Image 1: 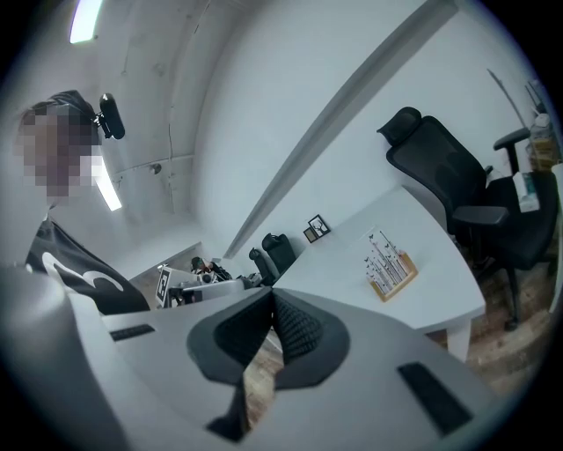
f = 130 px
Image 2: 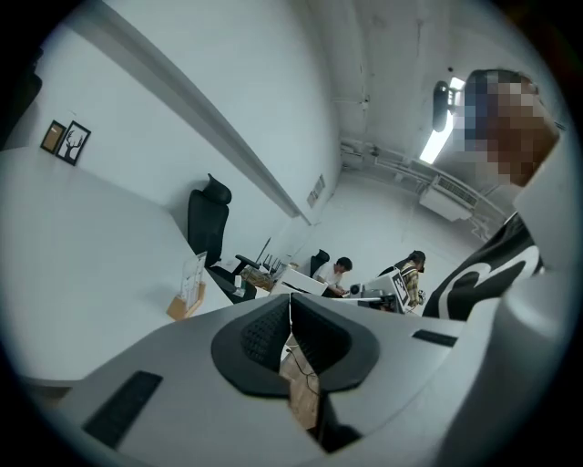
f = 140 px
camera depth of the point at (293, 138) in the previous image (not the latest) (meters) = 0.918
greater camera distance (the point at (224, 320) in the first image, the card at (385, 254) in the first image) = card at (385, 254) in the first image
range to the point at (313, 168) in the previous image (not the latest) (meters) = 1.075
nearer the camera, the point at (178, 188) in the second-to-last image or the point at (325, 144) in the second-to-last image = point at (325, 144) in the second-to-last image
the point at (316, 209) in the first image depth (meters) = 1.219
